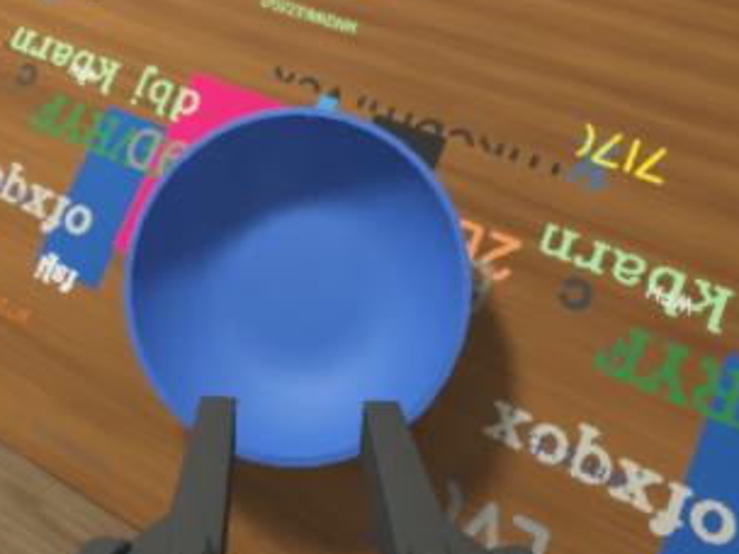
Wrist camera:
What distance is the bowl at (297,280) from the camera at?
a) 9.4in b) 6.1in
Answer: a)
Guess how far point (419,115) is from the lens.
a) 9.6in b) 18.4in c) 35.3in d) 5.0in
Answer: a)
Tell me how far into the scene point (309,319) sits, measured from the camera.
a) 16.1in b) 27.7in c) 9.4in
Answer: c)
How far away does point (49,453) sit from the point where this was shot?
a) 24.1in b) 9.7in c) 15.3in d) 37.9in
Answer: b)
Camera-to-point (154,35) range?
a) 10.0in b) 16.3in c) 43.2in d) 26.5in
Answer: a)
